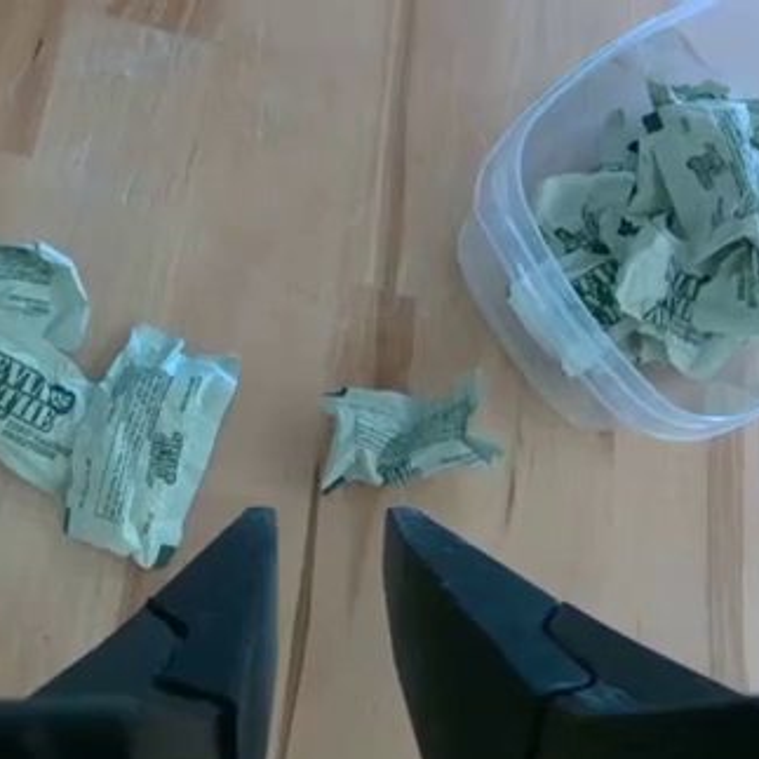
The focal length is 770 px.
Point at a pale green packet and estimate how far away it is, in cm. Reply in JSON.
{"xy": [402, 435], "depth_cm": 19.7}
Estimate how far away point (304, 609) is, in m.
0.19
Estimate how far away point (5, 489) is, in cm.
18.3
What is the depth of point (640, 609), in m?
0.21
